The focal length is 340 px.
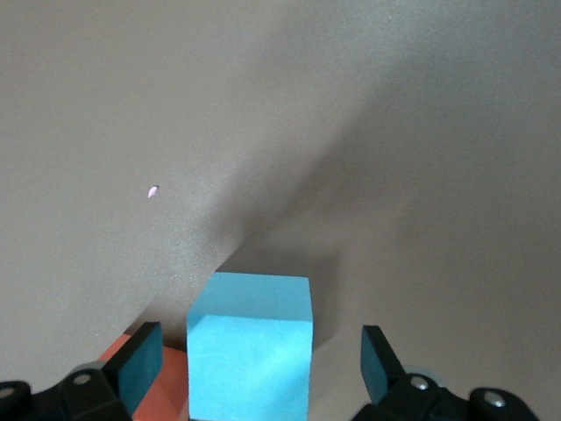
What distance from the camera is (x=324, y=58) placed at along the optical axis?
0.19 m

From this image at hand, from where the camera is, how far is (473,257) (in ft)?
0.69

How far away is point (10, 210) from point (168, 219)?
0.338 ft

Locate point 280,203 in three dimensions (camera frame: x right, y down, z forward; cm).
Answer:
(-0.2, -0.6, 21.0)

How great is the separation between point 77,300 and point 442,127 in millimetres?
257

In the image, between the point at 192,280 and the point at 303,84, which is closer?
the point at 303,84

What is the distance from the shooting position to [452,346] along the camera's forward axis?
223 millimetres

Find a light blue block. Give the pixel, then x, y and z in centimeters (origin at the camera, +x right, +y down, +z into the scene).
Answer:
(252, 346), at (-1.5, 6.4, 16.4)

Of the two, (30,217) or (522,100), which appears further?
(30,217)

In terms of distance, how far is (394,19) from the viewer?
188mm

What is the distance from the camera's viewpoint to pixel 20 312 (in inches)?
9.04

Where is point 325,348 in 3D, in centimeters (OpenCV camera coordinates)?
(2.8, 9.0, 22.7)

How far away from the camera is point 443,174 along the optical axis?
0.666 ft

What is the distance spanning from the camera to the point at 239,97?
0.653ft

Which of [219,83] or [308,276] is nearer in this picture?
[219,83]

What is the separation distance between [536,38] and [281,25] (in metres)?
0.14

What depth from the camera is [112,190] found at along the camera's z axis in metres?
0.21

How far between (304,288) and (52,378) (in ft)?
0.64
